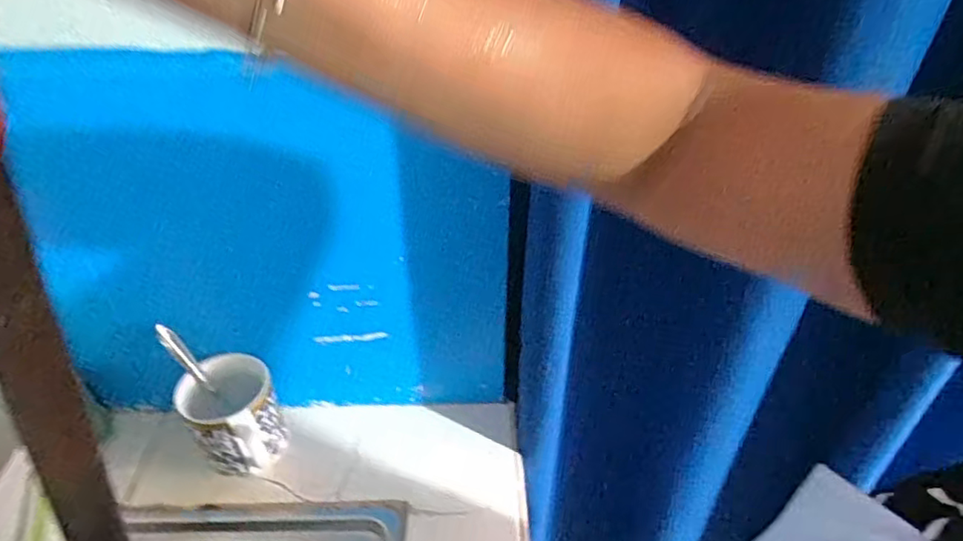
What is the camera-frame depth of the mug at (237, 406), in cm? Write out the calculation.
Edges: (230, 353), (230, 474)
Physical size parallel to the image plane ≈ 12.7 cm
Size in pixels = 474 − 353 = 121 px
Focal length ≈ 590 px
Depth = focal length × physical size / size in pixels = 590 × 12.7 / 121 = 61.9 cm
